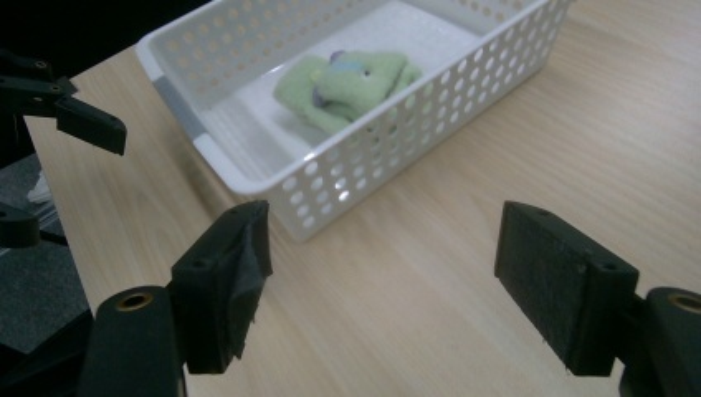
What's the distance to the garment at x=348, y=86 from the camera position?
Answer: I'd say 25.9 cm.
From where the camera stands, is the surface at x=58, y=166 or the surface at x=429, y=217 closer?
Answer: The surface at x=429, y=217 is closest.
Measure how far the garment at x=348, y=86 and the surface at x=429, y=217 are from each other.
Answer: About 11.0 cm, straight-line.
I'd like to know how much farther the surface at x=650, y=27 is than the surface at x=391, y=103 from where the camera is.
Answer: I'd say 11.2 cm.
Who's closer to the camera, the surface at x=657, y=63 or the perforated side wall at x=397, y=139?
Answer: The perforated side wall at x=397, y=139.
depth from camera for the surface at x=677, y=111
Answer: 26.5 cm or so.
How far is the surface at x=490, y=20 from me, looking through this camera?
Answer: I'd estimate 33.9 cm.
